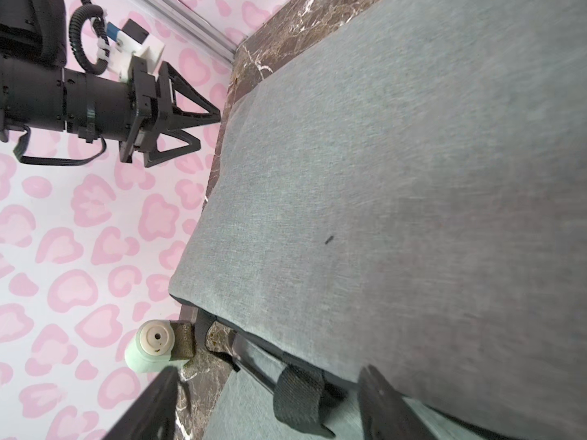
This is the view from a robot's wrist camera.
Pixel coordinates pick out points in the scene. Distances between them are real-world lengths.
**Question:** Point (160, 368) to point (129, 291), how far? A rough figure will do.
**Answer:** 7in

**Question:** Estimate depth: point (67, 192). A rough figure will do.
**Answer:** 17in

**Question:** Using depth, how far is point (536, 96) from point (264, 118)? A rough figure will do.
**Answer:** 10in

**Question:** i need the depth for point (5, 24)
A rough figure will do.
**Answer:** 8in

